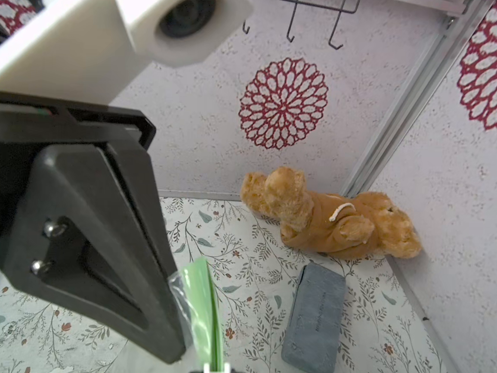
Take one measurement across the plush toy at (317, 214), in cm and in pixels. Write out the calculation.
Real size ≈ 31.1 cm
Endpoints: (240, 193), (419, 242)
Apparent size = √((419 - 240)² + (242 - 193)²) = 186 px
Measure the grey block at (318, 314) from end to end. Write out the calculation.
Real size ≈ 16.2 cm
Endpoints: (305, 371), (329, 270)
Apparent size = √((329 - 305)² + (371 - 270)²) = 104 px
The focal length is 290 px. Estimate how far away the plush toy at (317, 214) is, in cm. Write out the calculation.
Depth = focal length × real size / apparent size = 290 × 31.1 / 186 = 48.5 cm
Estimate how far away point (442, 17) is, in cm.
46.5
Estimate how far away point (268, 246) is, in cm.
54.4
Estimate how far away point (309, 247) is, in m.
0.510
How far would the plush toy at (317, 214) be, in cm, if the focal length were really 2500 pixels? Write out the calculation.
Depth = focal length × real size / apparent size = 2500 × 31.1 / 186 = 418.0 cm
